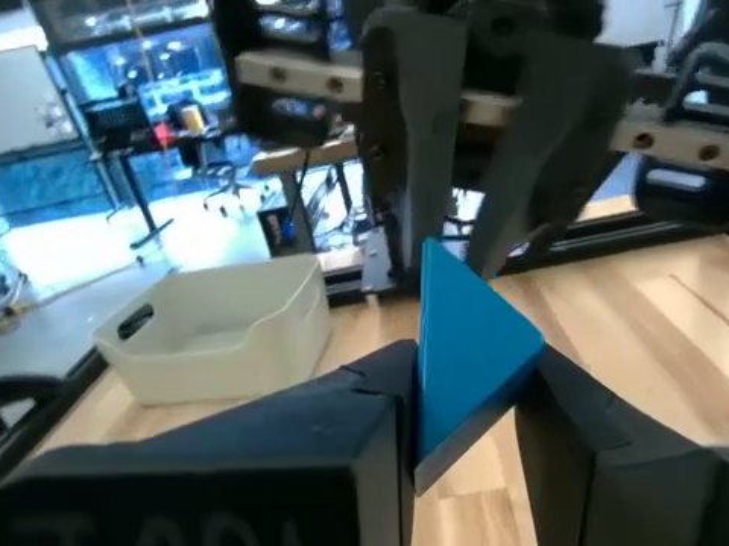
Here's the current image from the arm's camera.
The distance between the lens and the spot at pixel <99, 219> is 166 inches.
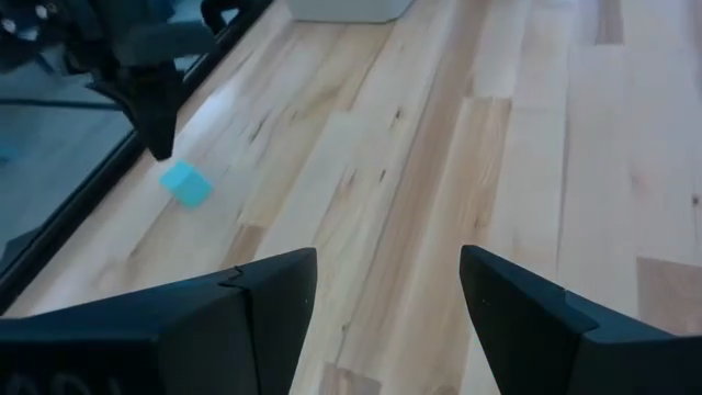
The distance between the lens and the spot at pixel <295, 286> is 3 inches.
